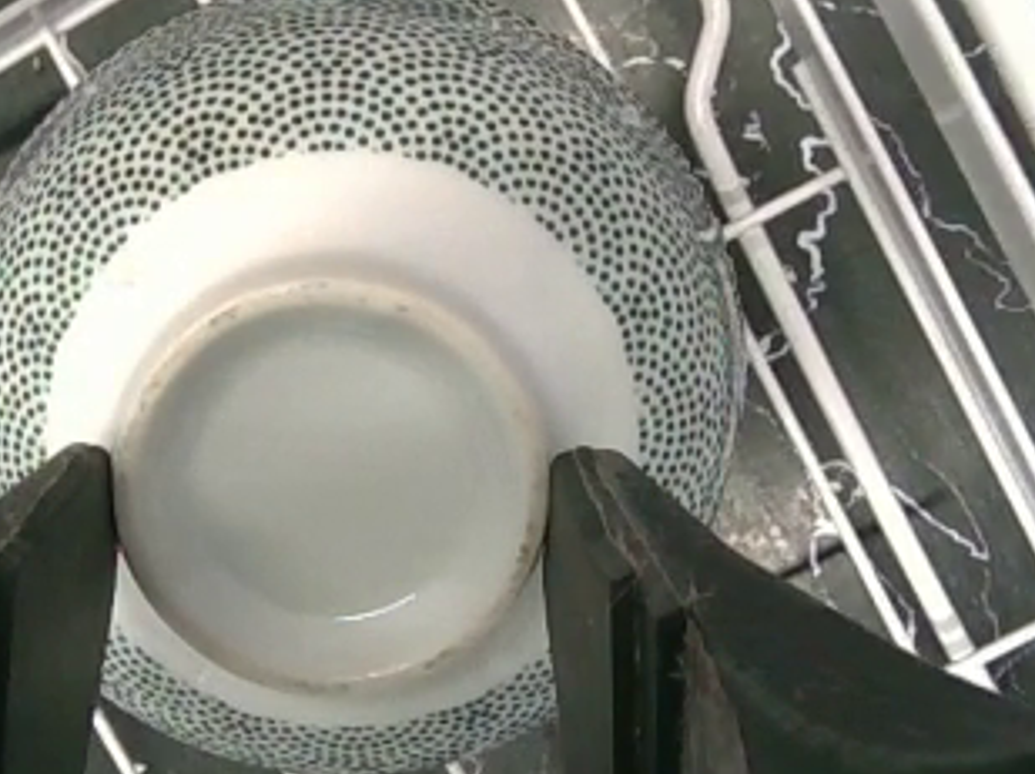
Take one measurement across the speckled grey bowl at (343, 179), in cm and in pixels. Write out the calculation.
Actual size ≈ 8.1 cm
Opposite edges: (124, 523), (677, 151)
Apparent size = sqrt((677 - 124)^2 + (523 - 151)^2) = 666 px
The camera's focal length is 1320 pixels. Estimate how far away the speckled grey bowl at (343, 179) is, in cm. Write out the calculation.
Depth = focal length * actual size / apparent size = 1320 * 8.1 / 666 = 16.1 cm
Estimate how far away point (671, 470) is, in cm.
16.3
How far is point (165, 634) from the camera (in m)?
0.153
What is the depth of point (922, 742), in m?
0.066
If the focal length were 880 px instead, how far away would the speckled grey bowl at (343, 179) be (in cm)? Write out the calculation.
Depth = focal length * actual size / apparent size = 880 * 8.1 / 666 = 10.7 cm
